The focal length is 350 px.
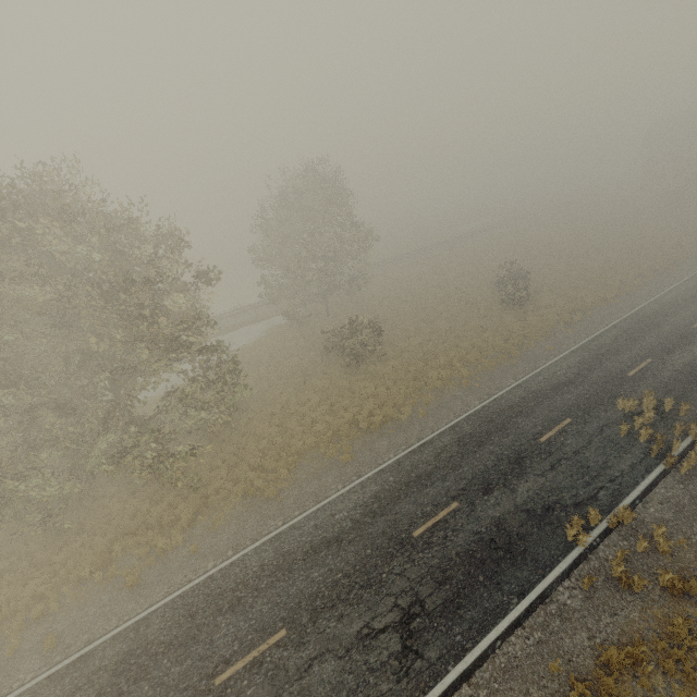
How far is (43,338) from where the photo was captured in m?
14.0

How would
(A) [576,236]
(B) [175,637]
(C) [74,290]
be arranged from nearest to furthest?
(B) [175,637] < (C) [74,290] < (A) [576,236]

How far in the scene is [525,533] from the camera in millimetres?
12273

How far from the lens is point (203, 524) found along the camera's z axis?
51.0ft

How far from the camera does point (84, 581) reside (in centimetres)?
1416

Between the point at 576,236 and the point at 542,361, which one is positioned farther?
the point at 576,236

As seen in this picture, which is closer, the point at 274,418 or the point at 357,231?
the point at 274,418

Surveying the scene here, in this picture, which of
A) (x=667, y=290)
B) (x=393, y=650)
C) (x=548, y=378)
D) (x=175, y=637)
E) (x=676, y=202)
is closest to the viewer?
(x=393, y=650)

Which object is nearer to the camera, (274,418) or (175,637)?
(175,637)

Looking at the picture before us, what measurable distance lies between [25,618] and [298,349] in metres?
20.7

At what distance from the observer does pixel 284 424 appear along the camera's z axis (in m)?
21.2

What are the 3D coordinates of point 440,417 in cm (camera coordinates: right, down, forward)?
(498, 374, 1884)

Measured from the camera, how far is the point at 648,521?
12078 mm

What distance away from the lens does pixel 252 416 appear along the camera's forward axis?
22391 millimetres

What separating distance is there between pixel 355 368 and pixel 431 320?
8.59 meters

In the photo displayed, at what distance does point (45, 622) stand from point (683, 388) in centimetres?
2912

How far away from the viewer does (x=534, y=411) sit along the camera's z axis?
1755 cm

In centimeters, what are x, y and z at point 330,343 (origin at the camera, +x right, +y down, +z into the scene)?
(-139, -38, 2691)

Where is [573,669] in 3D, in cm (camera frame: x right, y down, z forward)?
(590, 841, 914)

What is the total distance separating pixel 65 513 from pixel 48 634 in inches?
244

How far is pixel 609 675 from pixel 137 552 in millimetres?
16553

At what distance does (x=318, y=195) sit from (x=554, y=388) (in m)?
21.2
